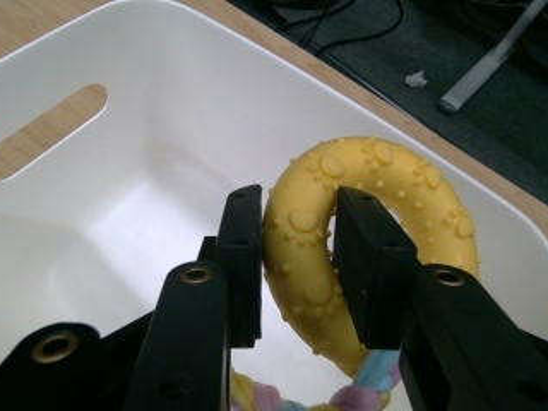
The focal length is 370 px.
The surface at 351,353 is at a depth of 9.2 cm.
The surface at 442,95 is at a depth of 134.0 cm.
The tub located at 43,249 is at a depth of 25.4 cm.
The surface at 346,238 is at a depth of 8.9 cm.
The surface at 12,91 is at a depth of 18.0 cm.
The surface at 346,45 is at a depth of 141.0 cm.
